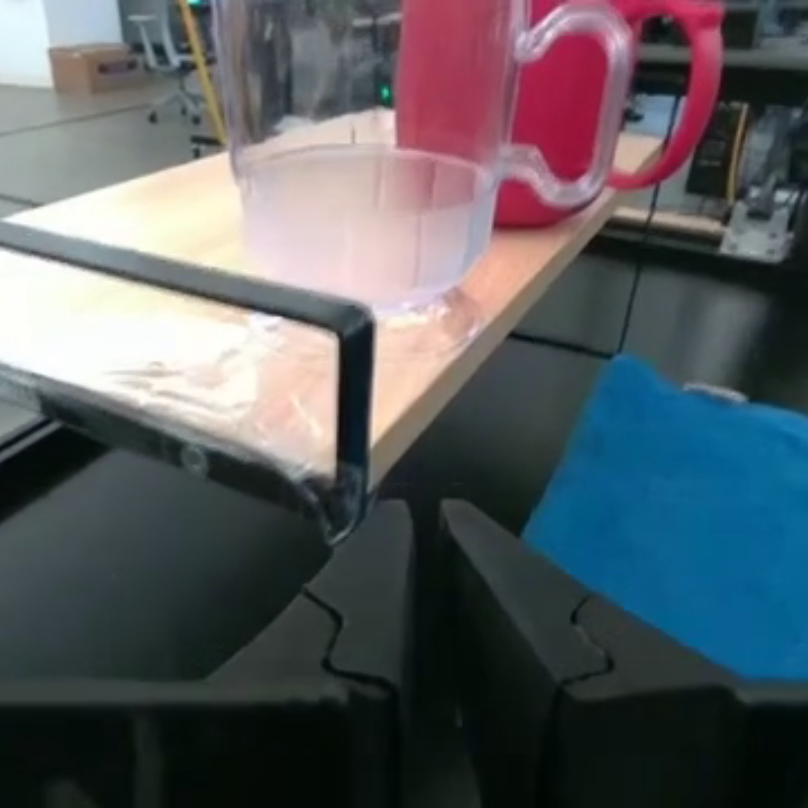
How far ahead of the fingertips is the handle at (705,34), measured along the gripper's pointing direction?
Around 14.8 centimetres
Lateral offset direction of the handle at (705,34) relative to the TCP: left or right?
Right
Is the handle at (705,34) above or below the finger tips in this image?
Above
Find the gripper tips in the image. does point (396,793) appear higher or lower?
Lower
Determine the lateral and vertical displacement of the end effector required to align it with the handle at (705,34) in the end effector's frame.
9.4 centimetres right, 8.8 centimetres up
